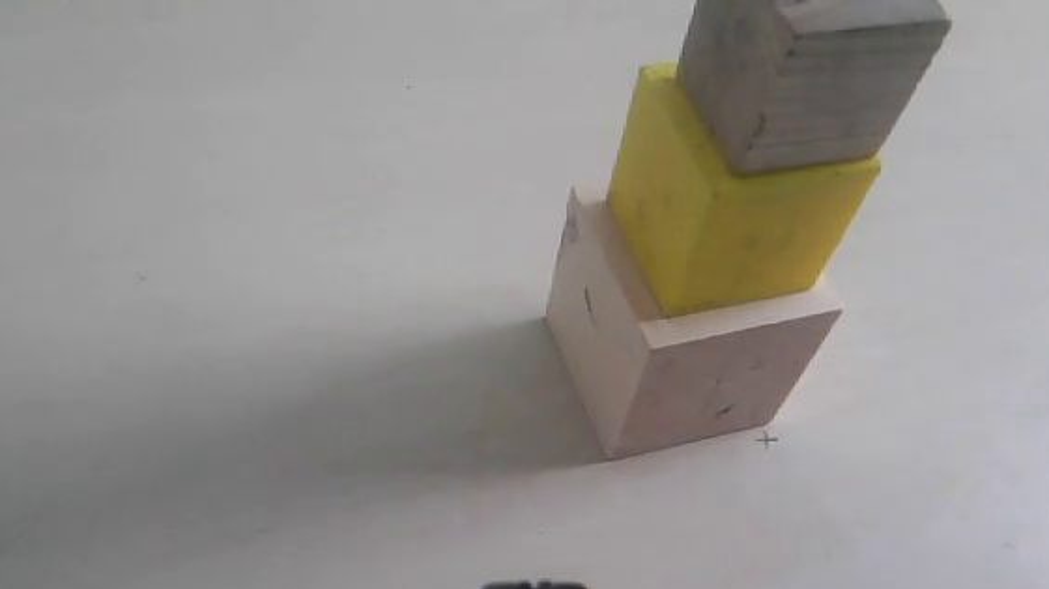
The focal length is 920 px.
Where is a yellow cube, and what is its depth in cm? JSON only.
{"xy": [720, 238], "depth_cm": 29.5}
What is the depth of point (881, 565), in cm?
36.8
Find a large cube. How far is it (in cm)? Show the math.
Location: (801, 83)
Endpoints: (687, 86), (915, 86)
Size in pixels = 915 - 687 = 228 px
Real size ≈ 6.6 cm
Depth = focal length · real size / size in pixels = 920 · 6.6 / 228 = 26.6 cm
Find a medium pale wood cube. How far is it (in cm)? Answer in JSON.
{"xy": [662, 382], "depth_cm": 33.7}
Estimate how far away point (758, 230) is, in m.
0.297
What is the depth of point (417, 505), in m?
0.355
